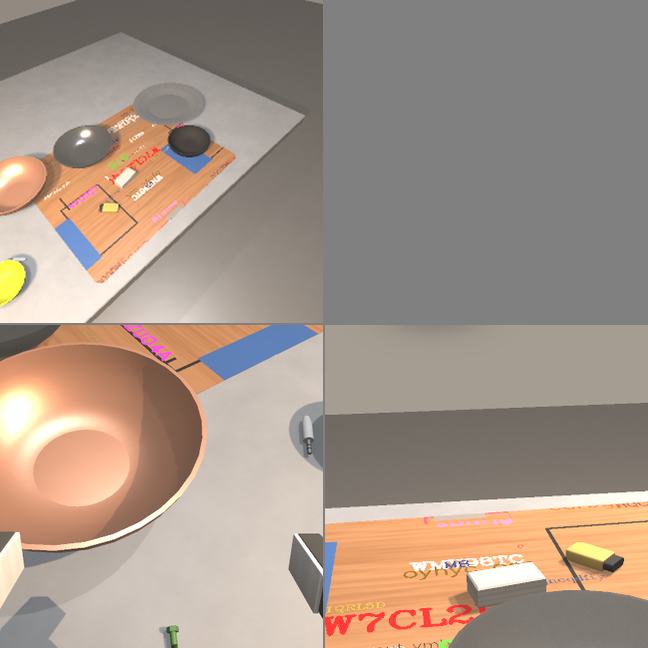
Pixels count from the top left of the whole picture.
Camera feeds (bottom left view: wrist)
fingertip plane to the bolt (m): 0.06
offset from gripper axis to the bolt (m; count right and up as positive): [+0.01, -0.09]
end effector to the plug seen at (307,433) axial (m): 0.18
sideways offset of the bowl seen at (67,446) from fingertips (m; use signs: + is right): -0.07
end effector to the bowl seen at (67,446) axial (m): 0.17
